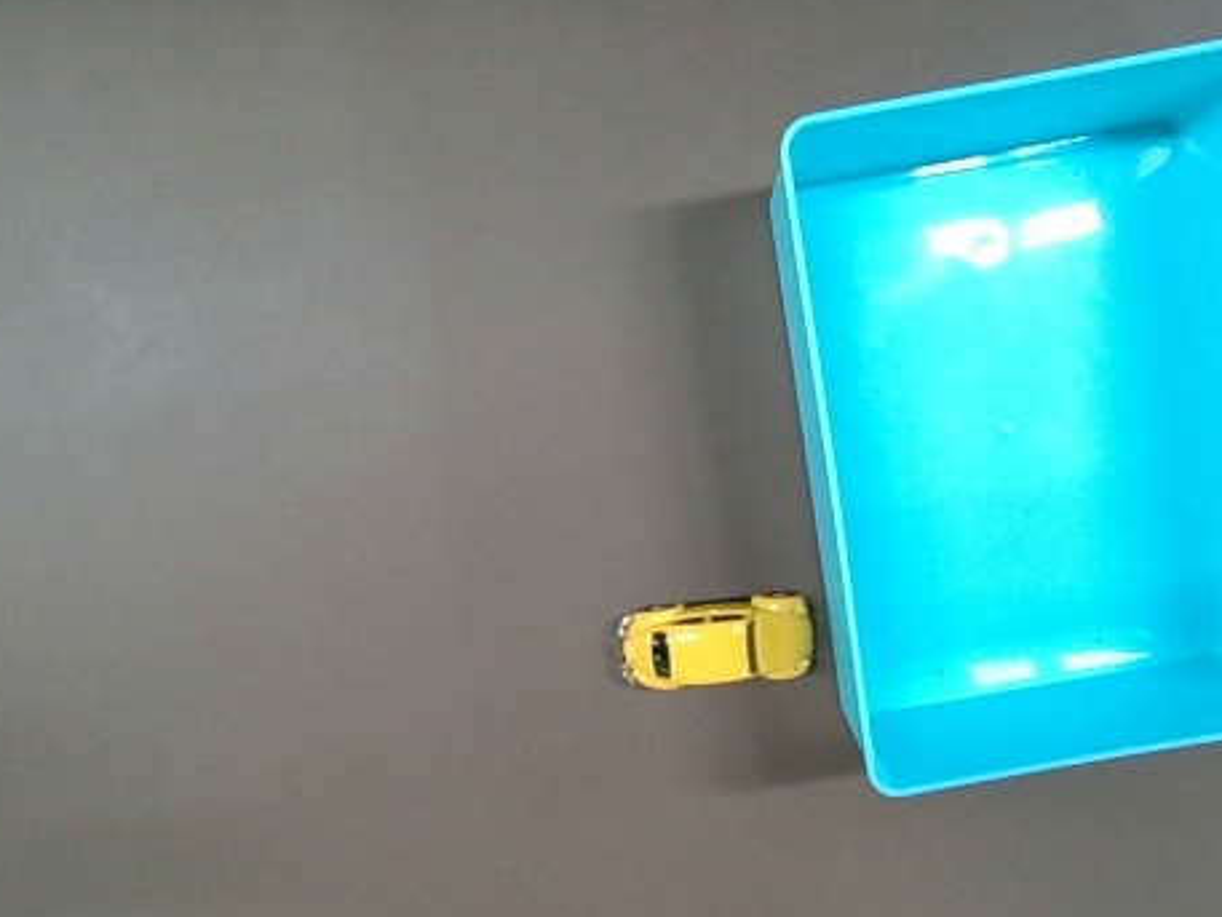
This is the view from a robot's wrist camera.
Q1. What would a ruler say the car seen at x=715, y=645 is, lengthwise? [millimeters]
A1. 110 millimeters or so.

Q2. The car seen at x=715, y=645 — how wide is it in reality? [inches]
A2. 1.8 inches

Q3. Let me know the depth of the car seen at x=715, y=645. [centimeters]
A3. It's about 57.4 centimeters away.

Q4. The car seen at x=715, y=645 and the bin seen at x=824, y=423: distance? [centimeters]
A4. It comes to 14.1 centimeters.

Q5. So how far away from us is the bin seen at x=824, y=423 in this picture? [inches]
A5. Roughly 19.7 inches.

